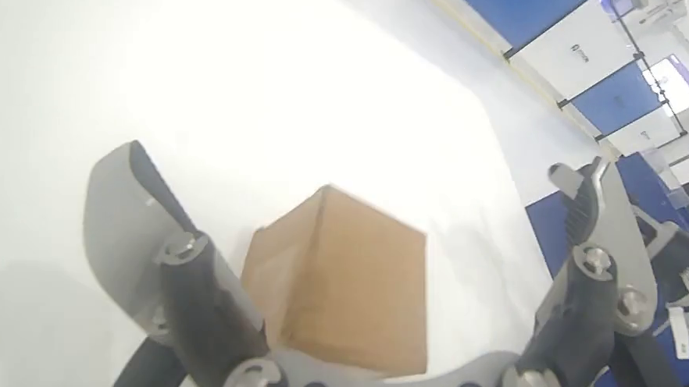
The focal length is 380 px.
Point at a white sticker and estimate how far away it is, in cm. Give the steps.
Location: (683, 345)
Endpoints: (674, 306), (685, 360)
Span in pixels = sqrt((685 - 674)^2 + (360 - 306)^2) = 55 px
Actual span ≈ 4.0 cm
Depth = focal length * actual span / span in pixels = 380 * 4.0 / 55 = 27.6 cm
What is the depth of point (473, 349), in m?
0.352
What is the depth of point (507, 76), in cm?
404.2
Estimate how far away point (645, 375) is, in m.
0.075
